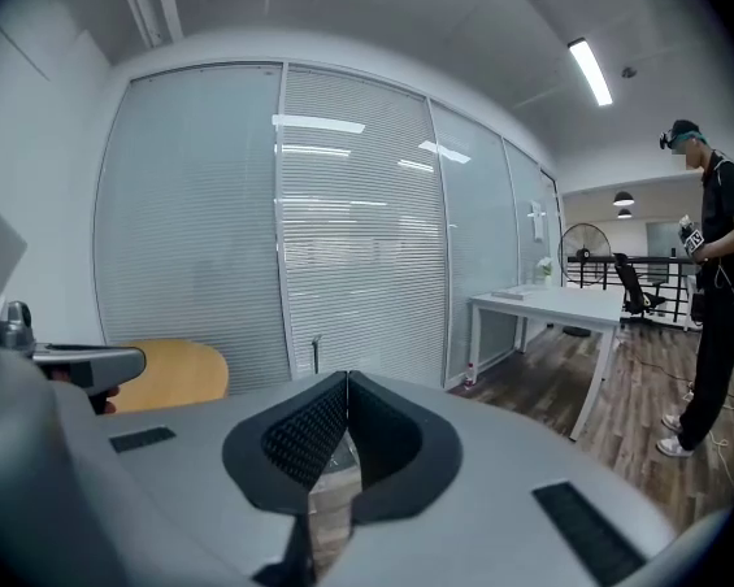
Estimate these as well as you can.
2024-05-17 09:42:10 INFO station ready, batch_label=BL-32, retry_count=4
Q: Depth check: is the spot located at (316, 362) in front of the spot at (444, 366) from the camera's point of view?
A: yep
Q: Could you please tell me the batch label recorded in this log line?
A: It is BL-32.
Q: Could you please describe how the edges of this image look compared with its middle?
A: The edges curve with wide-angle distortion and the corners fade to black, unlike the middle.
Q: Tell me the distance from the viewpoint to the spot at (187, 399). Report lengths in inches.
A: around 13.2 inches
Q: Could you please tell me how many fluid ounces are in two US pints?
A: Two US pints equal 32 US fluid ounces.
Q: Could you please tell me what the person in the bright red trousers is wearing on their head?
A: The person's trousers are actually black, and they are wearing a dark cap with a device strapped around it.
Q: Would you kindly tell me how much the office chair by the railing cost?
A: Sorry, the photo can't show that.
